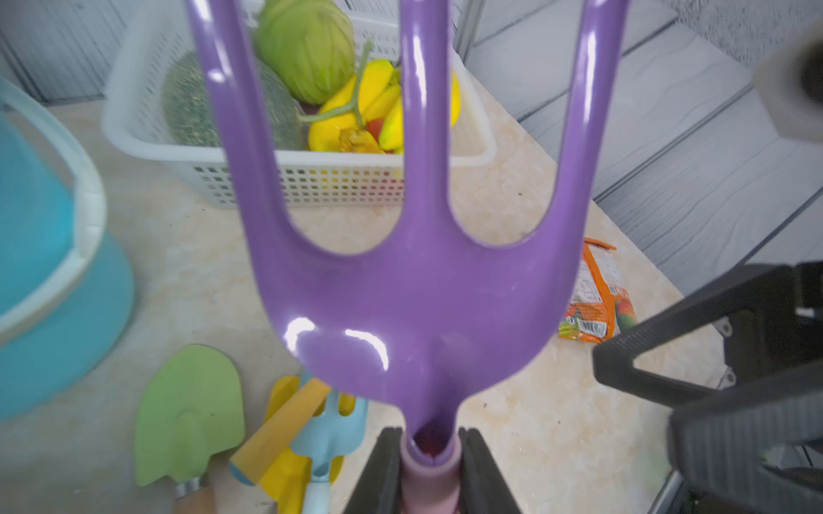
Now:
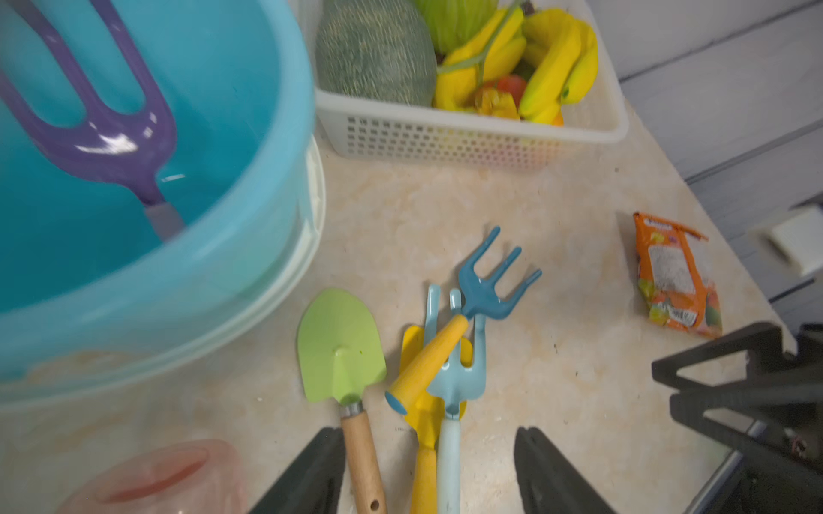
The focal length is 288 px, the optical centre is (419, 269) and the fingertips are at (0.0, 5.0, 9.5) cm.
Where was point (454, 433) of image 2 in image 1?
[319, 499]
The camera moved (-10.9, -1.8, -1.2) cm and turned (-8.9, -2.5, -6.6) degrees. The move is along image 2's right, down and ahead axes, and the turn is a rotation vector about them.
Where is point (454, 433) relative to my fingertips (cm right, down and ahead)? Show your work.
Same point in image 1: (319, 499)
Lens distortion: small
With the camera's turn undone = (319, 499) rotated by (8.9, 2.5, 6.6) degrees = (321, 420)
Disparity in x = 321 - 454 = -133 px
Pixels from centre = 321 - 419 = -98 px
Depth = (focal length * move right - pixels from centre * move ahead) / disparity = (288 * (-10.9) - (-98) * (-1.2)) / (-133) = (-3139.2 - 117.6) / (-133) = -3256.8 / (-133) = 24.5 cm
Right of the camera ≈ 2.9 cm
Down from the camera ≈ 13.0 cm
From the fingertips = (right, down, depth) - fingertips = (2.9, 13.0, 24.5) - (0.0, 5.0, 9.5) = (2.9, 8.0, 15.0) cm
Between the fingers? no
